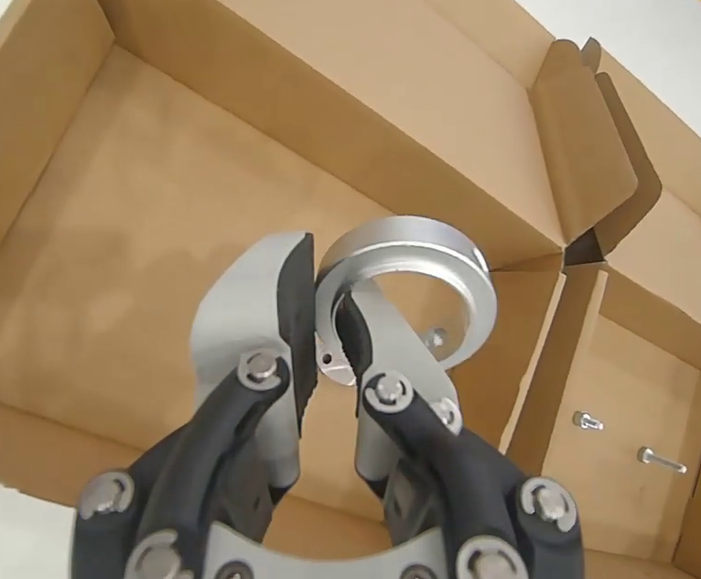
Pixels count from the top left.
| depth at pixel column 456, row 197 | 0.273m. |
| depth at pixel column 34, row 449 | 0.196m. |
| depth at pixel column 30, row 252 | 0.215m. |
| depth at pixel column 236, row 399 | 0.085m. |
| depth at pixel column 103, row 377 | 0.232m. |
